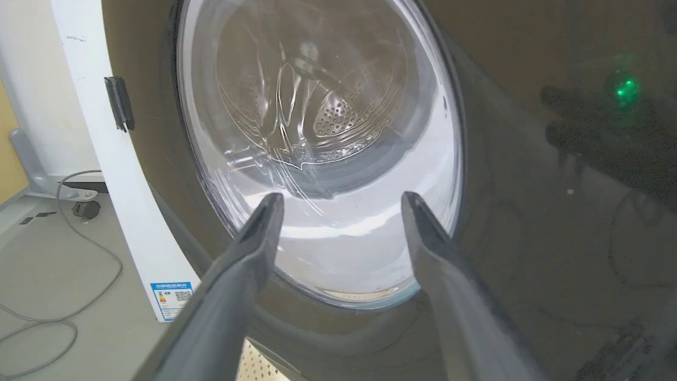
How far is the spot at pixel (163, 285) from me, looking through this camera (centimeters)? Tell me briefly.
The camera sees the spot at pixel (163, 285) at a depth of 53.3 cm.
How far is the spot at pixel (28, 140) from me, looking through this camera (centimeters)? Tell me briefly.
The camera sees the spot at pixel (28, 140) at a depth of 84.1 cm.
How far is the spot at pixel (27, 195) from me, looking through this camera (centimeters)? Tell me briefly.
The camera sees the spot at pixel (27, 195) at a depth of 86.9 cm.
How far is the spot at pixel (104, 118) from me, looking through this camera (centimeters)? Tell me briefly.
The camera sees the spot at pixel (104, 118) at a depth of 37.3 cm.
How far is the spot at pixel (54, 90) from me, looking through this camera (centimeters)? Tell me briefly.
The camera sees the spot at pixel (54, 90) at a depth of 80.3 cm.
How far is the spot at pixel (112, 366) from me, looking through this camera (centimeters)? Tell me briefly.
The camera sees the spot at pixel (112, 366) at a depth of 53.7 cm.
